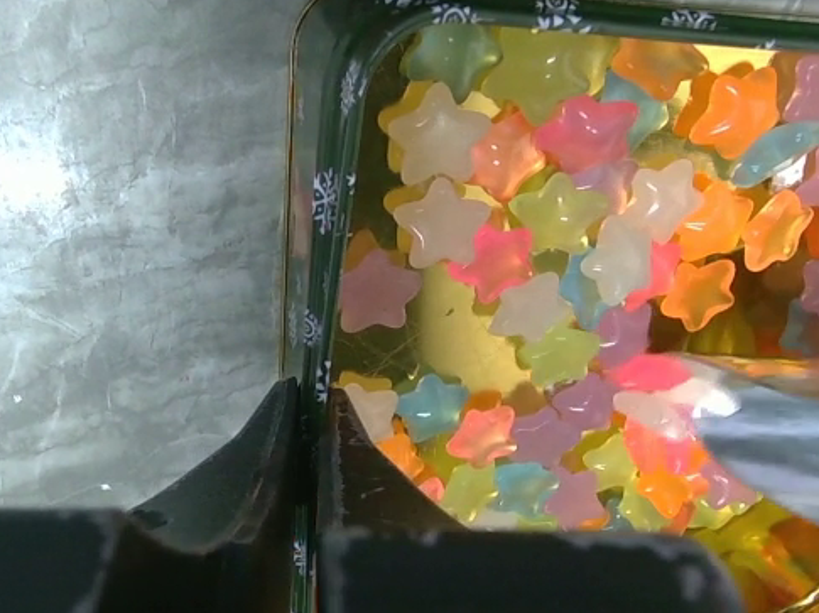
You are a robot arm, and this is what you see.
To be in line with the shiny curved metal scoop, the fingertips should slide 11 cm right.
